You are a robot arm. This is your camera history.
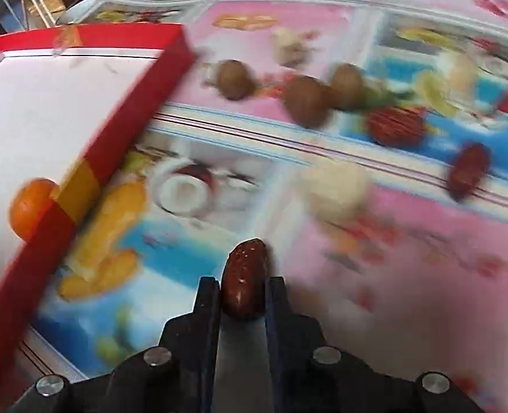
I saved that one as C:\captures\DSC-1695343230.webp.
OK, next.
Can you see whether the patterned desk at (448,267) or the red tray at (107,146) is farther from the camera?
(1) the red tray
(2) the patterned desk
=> 1
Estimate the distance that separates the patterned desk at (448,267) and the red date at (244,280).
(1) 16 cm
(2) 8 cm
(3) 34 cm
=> 2
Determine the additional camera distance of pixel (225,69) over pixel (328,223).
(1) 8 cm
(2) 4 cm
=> 2
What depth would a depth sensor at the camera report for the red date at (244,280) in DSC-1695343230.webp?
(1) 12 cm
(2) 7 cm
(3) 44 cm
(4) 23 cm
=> 1
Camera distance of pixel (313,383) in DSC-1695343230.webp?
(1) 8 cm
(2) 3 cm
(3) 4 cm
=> 1
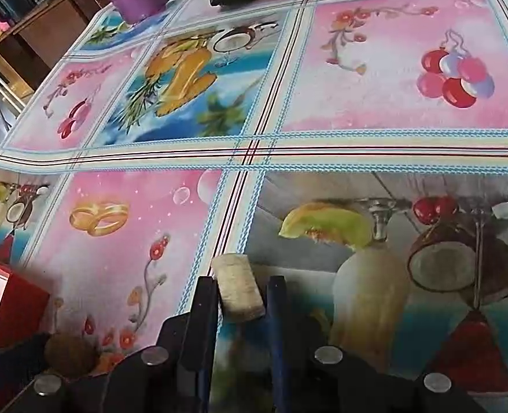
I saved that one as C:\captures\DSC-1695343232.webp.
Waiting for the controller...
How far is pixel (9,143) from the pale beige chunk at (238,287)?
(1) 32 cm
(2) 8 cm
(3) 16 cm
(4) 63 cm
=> 1
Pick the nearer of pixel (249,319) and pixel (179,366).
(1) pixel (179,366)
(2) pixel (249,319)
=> 1
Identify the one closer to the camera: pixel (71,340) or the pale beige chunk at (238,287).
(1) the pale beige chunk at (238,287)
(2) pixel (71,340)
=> 1
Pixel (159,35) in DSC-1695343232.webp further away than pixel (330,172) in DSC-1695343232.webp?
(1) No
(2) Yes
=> 2
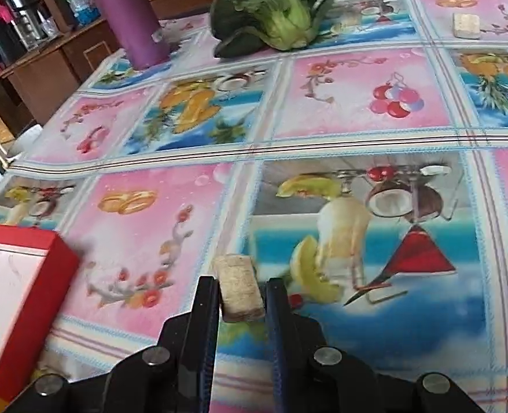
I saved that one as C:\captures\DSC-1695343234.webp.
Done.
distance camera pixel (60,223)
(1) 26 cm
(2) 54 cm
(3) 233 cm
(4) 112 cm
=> 1
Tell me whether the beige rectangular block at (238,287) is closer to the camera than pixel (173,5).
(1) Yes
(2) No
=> 1
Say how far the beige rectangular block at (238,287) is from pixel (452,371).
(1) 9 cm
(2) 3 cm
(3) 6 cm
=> 1
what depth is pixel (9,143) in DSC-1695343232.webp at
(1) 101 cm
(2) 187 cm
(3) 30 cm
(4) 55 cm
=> 3
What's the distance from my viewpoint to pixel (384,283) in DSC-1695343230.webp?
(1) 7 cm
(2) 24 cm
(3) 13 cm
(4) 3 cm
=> 3
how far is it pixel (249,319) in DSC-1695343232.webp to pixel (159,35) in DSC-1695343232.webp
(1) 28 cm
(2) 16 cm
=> 1
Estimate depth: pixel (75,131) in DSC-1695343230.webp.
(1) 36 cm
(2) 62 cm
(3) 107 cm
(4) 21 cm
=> 4
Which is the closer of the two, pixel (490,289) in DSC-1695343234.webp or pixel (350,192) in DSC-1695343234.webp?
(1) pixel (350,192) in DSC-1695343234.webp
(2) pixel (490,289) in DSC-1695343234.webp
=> 2
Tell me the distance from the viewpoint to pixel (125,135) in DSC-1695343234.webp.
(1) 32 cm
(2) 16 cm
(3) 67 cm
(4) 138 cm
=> 1
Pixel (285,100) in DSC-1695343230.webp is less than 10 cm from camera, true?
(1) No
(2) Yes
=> 1
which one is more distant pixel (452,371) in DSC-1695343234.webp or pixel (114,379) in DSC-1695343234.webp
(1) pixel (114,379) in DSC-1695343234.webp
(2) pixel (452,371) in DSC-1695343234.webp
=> 2
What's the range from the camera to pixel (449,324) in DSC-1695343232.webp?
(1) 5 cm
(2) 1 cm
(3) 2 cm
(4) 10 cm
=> 4
